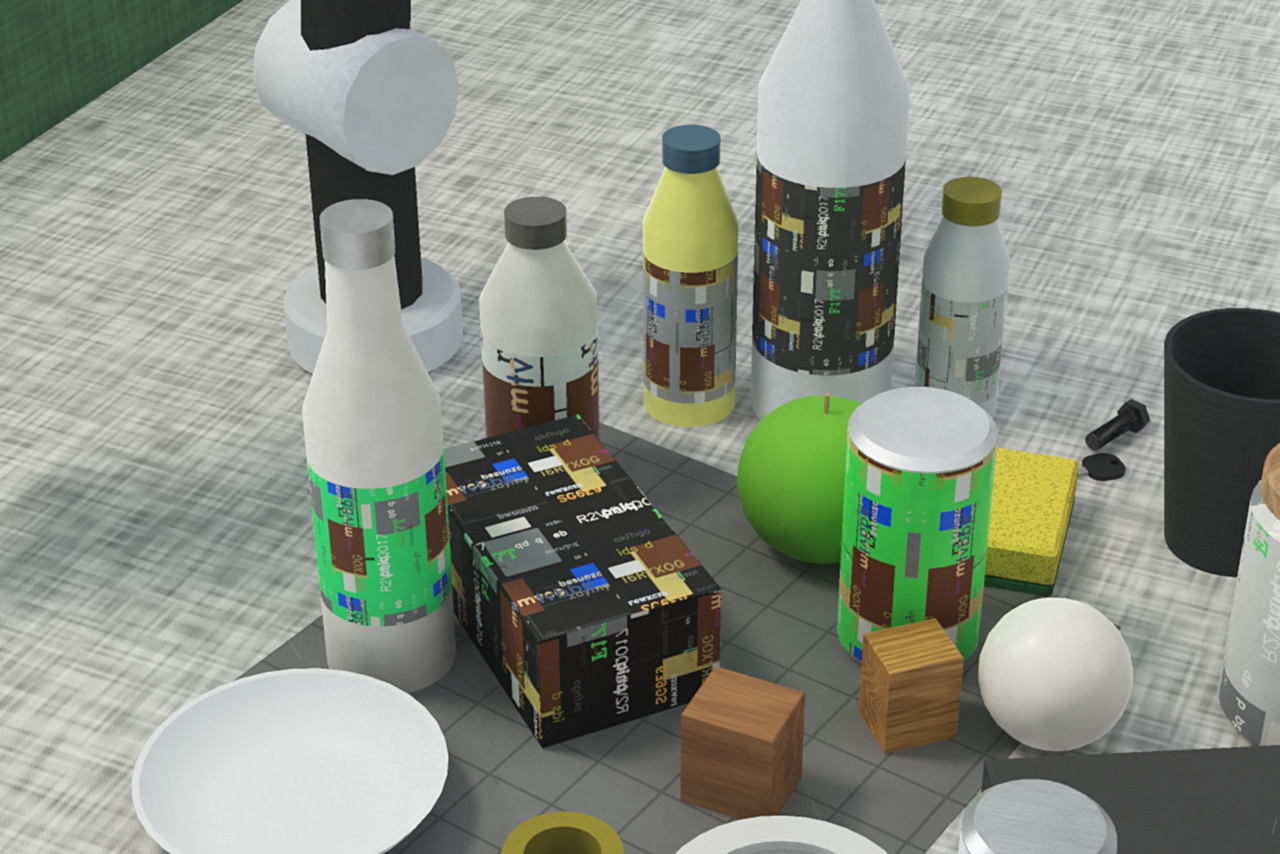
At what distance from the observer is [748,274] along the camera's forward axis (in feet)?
4.545

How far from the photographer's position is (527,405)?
1.141m

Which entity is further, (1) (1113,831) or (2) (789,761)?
(2) (789,761)

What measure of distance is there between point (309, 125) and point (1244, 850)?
1.976 ft

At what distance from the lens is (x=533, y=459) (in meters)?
1.111

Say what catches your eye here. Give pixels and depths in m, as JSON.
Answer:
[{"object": "block", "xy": [741, 745], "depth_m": 0.968}, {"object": "bottle", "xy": [690, 284], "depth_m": 1.199}]

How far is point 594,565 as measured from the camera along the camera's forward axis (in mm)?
1040

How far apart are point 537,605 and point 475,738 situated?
7.0cm

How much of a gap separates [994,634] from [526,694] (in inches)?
8.17

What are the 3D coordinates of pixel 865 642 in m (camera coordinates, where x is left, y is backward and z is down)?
(-0.099, -1.023, 0.095)

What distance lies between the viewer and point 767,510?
1.109 meters

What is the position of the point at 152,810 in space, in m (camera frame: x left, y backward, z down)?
(0.203, -0.969, 0.160)

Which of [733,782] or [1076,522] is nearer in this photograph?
[733,782]

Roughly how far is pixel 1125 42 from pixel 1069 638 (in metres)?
0.782

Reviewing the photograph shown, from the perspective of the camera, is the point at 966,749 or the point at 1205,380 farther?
the point at 1205,380

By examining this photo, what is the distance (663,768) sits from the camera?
1.019 m

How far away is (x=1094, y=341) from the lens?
4.328 ft

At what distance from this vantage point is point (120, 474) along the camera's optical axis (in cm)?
121.2
